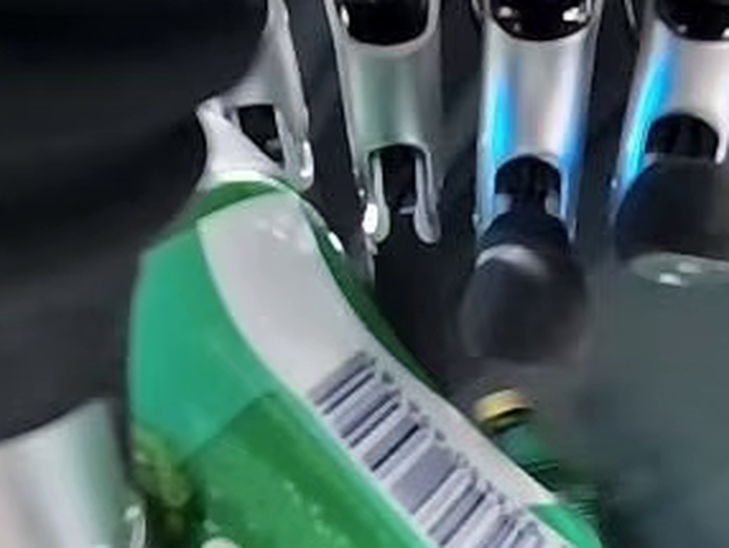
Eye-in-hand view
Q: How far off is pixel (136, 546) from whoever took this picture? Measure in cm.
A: 9.8 cm
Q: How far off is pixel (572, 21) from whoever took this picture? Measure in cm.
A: 10.9 cm
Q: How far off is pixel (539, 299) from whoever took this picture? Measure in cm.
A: 11.9 cm
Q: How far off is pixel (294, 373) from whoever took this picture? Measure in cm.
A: 10.8 cm
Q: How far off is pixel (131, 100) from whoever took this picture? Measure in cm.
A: 6.0 cm
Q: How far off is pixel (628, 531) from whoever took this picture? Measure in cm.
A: 51.9 cm
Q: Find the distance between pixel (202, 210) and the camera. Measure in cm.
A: 11.4 cm
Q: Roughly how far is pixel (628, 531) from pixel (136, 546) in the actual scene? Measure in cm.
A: 49.0 cm
